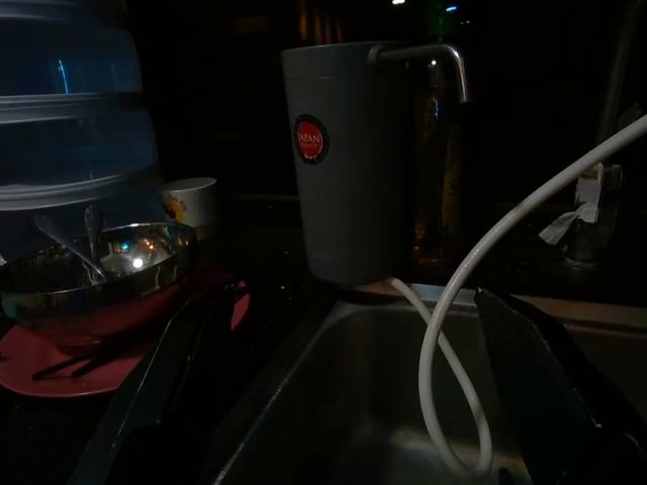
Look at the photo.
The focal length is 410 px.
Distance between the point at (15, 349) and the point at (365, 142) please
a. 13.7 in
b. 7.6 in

a.

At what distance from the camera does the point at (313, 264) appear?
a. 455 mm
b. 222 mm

a.

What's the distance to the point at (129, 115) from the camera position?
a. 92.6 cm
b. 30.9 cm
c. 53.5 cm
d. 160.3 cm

c.

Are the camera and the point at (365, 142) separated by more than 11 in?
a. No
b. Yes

b.

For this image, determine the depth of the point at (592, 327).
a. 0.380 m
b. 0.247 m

a.

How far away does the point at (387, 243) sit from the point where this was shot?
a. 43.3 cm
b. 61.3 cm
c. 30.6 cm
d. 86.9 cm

a.

